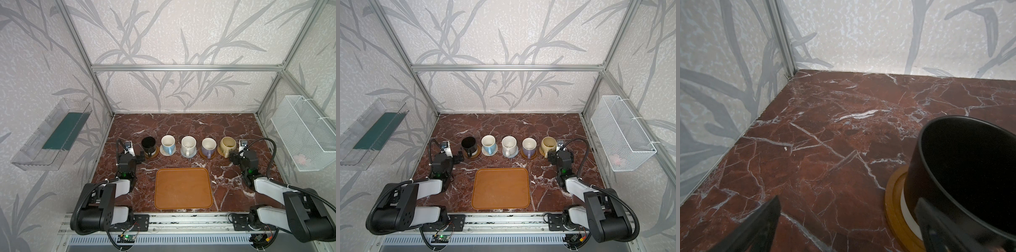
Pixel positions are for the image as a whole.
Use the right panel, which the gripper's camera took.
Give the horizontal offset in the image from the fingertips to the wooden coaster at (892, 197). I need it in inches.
Seen from the wrist camera, the wooden coaster at (892, 197) is offset from the fingertips by 2.3 inches right.

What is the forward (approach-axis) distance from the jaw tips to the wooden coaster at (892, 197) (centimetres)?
In the gripper's forward direction, the gap from the tips to the wooden coaster at (892, 197) measures 6.1 centimetres.

